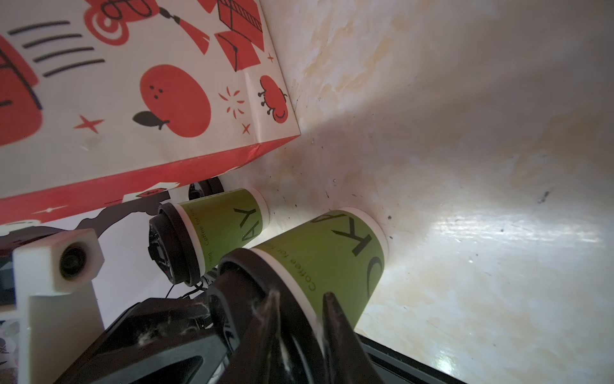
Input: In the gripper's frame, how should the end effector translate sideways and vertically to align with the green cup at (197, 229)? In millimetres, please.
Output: 100 millimeters left / 50 millimeters down.
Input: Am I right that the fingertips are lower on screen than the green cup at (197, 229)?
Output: Yes.
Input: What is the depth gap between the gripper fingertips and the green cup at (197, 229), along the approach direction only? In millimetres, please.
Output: 113 millimeters.
